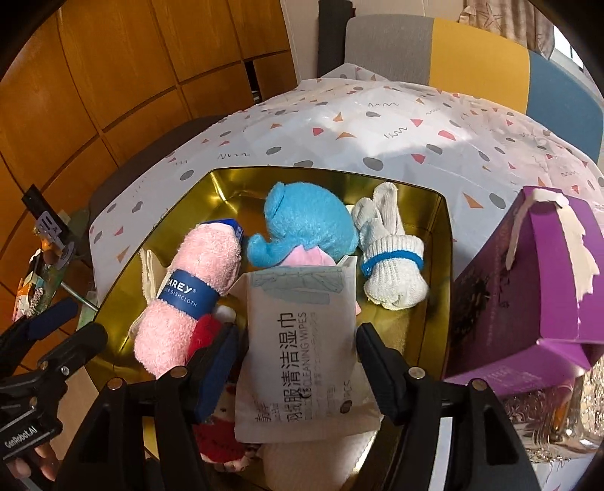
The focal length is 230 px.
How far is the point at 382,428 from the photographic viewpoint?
0.124 m

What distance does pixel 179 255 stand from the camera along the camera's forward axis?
16.6 centimetres

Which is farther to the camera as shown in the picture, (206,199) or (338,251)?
(206,199)

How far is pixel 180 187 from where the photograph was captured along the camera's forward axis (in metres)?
0.373

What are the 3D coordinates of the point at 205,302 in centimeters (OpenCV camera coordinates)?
(-6.6, 2.8, 15.7)

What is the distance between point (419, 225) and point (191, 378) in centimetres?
23.5

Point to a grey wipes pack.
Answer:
(298, 340)

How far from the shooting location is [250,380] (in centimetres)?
11.2

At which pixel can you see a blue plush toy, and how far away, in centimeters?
[302, 226], 16.1 centimeters

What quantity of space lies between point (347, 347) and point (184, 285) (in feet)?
0.378

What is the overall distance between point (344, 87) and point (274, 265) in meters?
0.714

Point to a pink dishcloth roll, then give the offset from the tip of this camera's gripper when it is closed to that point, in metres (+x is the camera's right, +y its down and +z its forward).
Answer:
[188,295], offset (-0.077, -0.015, 0.020)

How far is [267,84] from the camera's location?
39.60 inches

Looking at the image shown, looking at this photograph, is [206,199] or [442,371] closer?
[442,371]

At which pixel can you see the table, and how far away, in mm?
(377,113), 372 mm

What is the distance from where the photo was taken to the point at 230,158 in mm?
388

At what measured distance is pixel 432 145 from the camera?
0.320m

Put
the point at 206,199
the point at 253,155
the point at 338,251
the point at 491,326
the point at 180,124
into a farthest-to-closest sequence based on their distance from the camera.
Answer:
the point at 180,124, the point at 253,155, the point at 206,199, the point at 338,251, the point at 491,326

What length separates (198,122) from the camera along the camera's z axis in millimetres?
659

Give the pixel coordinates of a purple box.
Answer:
[529,302]

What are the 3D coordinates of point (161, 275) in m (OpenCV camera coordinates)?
(-0.134, 0.011, 0.202)

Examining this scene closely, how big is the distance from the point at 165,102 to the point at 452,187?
3.447 ft
